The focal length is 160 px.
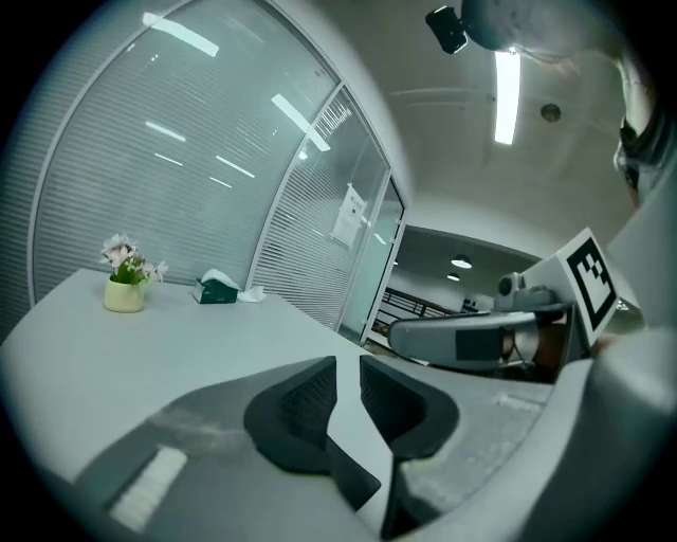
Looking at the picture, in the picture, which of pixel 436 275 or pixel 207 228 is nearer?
pixel 207 228

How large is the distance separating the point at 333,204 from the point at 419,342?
119.7 cm

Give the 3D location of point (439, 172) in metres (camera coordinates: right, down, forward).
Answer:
(1.686, -1.793, 2.217)

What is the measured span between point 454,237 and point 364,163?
6.168ft

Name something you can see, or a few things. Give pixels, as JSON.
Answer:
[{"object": "pale bench", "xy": [95, 340]}]

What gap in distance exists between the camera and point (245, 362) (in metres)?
0.312

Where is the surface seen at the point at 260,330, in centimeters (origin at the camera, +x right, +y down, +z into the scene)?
(-26.5, 18.1, 47.6)

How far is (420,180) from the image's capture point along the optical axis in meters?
2.380

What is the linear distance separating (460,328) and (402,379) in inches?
1.89

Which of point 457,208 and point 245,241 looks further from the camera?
point 457,208

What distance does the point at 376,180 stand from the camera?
1492mm

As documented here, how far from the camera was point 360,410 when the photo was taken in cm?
28.3

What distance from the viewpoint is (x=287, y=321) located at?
2.047ft

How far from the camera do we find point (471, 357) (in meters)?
0.074

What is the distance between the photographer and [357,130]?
1063 mm

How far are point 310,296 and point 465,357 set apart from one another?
1.205 meters

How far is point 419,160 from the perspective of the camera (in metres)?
2.238
